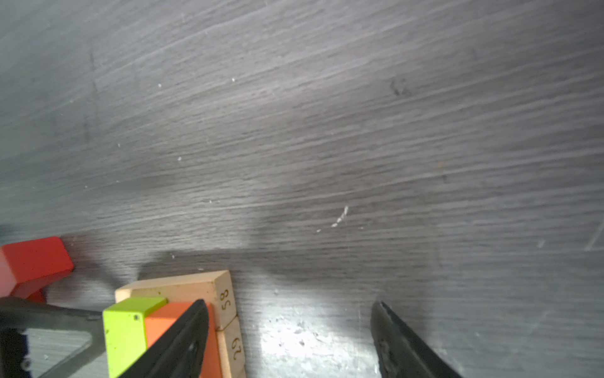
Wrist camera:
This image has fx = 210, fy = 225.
From where this photo was taken, how far away is the surface at (319, 237)?
Close to 107 mm.

Next: the surface at (366, 298) or the surface at (220, 237), which is closer to the camera?
The nearer one is the surface at (366, 298).

Could you check if the surface at (232, 122) is closer to the camera than 300 mm? (yes/no)
Yes

I need to know if the surface at (323, 13) is closer than 70 mm to the camera. (yes/no)
No

Checking: how far is the surface at (265, 199) from my camera right now?
Around 115 mm.

